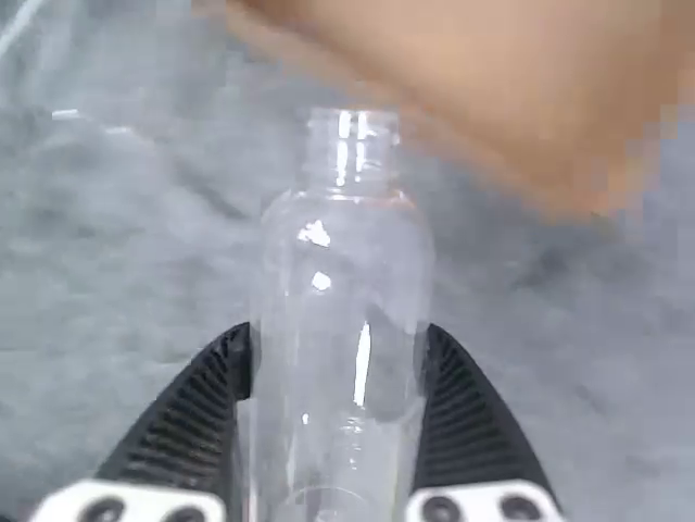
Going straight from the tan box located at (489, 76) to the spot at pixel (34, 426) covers 9.7 in.
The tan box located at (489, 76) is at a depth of 8.0 in.
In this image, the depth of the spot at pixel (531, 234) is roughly 8.4 in.
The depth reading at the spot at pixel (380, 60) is 7.9 in.
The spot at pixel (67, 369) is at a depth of 8.3 in.
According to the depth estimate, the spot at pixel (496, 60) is 8.0 in from the camera.
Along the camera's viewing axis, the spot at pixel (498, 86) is 8.0 in out.
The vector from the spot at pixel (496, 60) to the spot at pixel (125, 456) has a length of 7.6 in.
